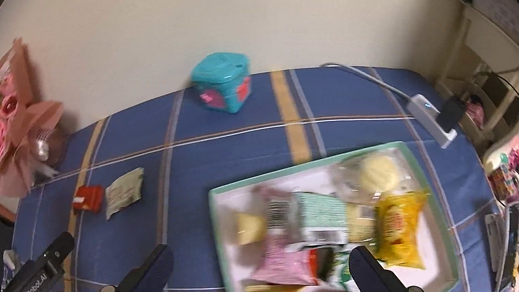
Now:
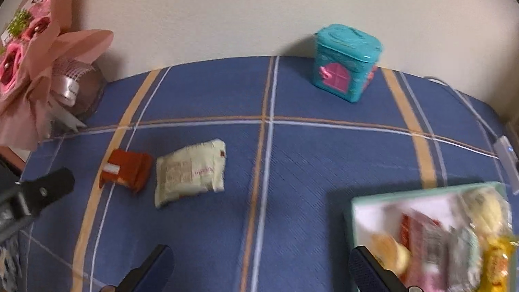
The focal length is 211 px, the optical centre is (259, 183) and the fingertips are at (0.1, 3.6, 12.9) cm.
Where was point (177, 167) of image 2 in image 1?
[116, 191]
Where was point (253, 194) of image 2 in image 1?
[159, 198]
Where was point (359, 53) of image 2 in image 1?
[220, 76]
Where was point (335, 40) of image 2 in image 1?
[202, 72]
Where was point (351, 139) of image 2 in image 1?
[227, 144]
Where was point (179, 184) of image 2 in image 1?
[117, 201]
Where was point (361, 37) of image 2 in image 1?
[225, 61]
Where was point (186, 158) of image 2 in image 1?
[120, 184]
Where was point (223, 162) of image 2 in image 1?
[140, 182]
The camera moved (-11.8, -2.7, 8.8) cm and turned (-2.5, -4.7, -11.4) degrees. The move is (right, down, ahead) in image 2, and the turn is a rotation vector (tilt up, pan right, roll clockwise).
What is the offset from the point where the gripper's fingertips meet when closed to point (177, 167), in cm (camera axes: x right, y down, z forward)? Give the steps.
Match in image 1: (116, 191)
Lens distortion: too large to triangulate
Depth by eye ≈ 21.5 cm
Right of the camera ≈ -8.8 cm
Down from the camera ≈ -1.7 cm
Offset = (right, down, depth) - fingertips = (-8.8, -1.7, 21.5) - (0.1, 3.6, 12.9) = (-8.9, -5.3, 8.6) cm
Between the fingers? no
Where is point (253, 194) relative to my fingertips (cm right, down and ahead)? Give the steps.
Match in image 1: (159, 198)
Lens distortion: too large to triangulate
Depth by eye ≈ 21.2 cm
Right of the camera = (x - centre x) · depth / focal length = (253 - 259) · 21.2 / 211 = -0.6 cm
Down from the camera = (y - centre y) · depth / focal length = (194 - 183) · 21.2 / 211 = 1.1 cm
Offset = (right, down, depth) - fingertips = (-0.6, 1.1, 21.2) - (0.1, 3.6, 12.9) = (-0.7, -2.5, 8.3) cm
Between the fingers? no
